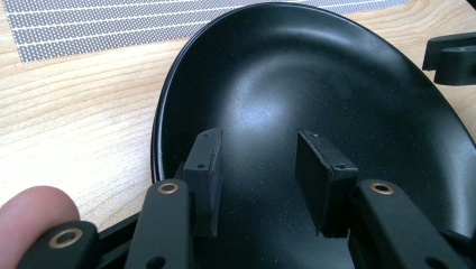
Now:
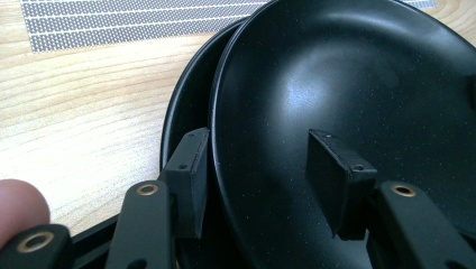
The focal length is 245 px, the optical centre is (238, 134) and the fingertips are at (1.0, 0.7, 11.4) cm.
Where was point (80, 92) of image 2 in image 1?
[71, 99]
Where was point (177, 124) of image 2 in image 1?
[166, 128]
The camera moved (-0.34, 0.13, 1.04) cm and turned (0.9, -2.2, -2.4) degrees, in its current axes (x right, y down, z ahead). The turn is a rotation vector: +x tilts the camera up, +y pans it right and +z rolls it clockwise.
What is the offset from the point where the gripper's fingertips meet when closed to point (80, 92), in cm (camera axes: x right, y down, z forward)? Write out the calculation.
In image 1: (71, 99)
Lens distortion: small
Without the rotation = (71, 99) rotated by (-0.9, 2.2, 2.4) degrees = (86, 97)
Parallax in x = 86 − 80 = 6 px, too small to triangulate
Depth by eye ≈ 13.5 cm
Right of the camera = (x − centre x) × depth / focal length = (80 − 238) × 13.5 / 245 = -8.7 cm
Down from the camera = (y − centre y) × depth / focal length = (92 − 134) × 13.5 / 245 = -2.3 cm
From the fingertips = (right, down, depth) − fingertips = (-8.7, -2.3, 13.5) − (1.0, 0.7, 11.4) = (-9.7, -3.0, 2.1) cm
Between the fingers? no
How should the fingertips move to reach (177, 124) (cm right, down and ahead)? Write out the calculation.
In image 1: (166, 128)
Lens distortion: small
Without the rotation = (166, 128) rotated by (-0.9, 2.2, 2.4) degrees = (176, 129)
Parallax in y = 129 − 124 = 5 px, too small to triangulate
Depth by eye ≈ 9.7 cm
Right of the camera = (x − centre x) × depth / focal length = (177 − 238) × 9.7 / 245 = -2.4 cm
Down from the camera = (y − centre y) × depth / focal length = (124 − 134) × 9.7 / 245 = -0.4 cm
From the fingertips = (right, down, depth) − fingertips = (-2.4, -0.4, 9.7) − (1.0, 0.7, 11.4) = (-3.4, -1.1, -1.7) cm
Between the fingers? maybe
